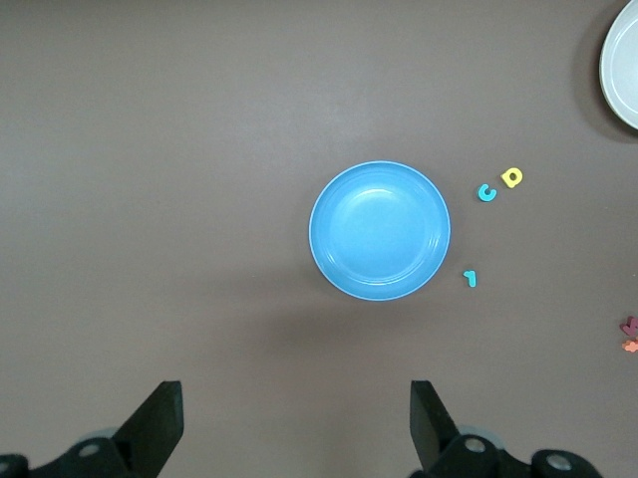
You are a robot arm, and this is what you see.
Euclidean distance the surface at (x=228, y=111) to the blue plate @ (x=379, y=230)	27.3 centimeters
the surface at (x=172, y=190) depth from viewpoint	56.0 centimeters
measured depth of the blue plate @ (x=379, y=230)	56.0 centimeters
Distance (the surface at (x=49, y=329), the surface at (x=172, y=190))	29.5 centimeters
